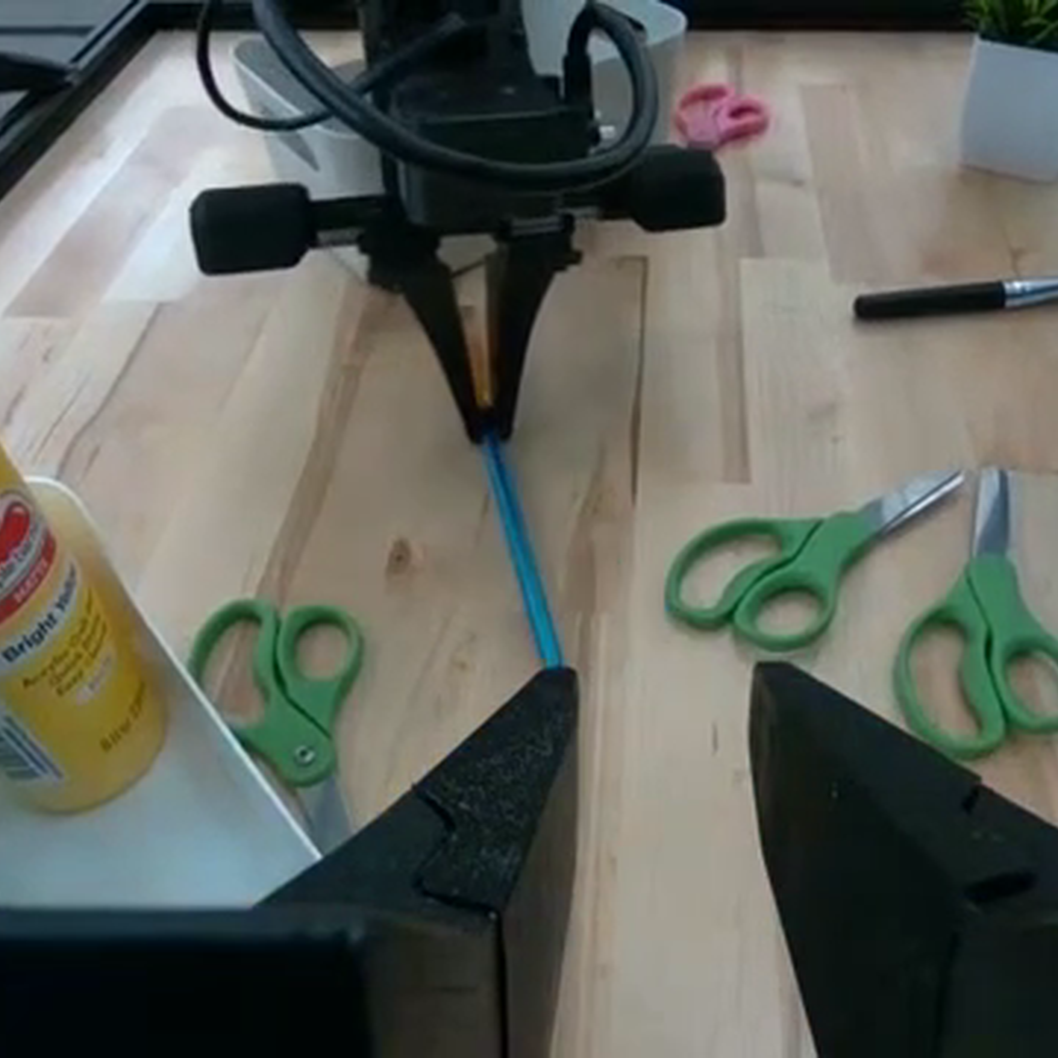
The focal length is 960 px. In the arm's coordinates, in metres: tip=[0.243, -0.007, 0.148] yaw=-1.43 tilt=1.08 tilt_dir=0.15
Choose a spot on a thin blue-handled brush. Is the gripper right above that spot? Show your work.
Thin blue-handled brush: pixel (521, 553)
Where the gripper would land: below the picture
Gap right in the picture ~ -0.035 m
Gap up in the picture ~ 0.164 m
Picture right, in the arm's axes = (cos(yaw), sin(yaw)) = (cos(-1.43), sin(-1.43)) = (0.140, -0.990)
Picture up, in the arm's axes = (-sin(yaw), cos(yaw)) = (0.990, 0.140)
Move = gap right * picture right + gap up * picture up = -0.035 * (0.140, -0.990) + 0.164 * (0.990, 0.140) = (0.157, 0.058) m
Goal = tip + move = (0.243, -0.007) + (0.157, 0.058) = (0.400, 0.051) m
Distance to move = sqrt(0.157**2 + 0.058**2) = 0.167 m
Lined up (within 0.02 m)? 0.167 >= 0.02, so no
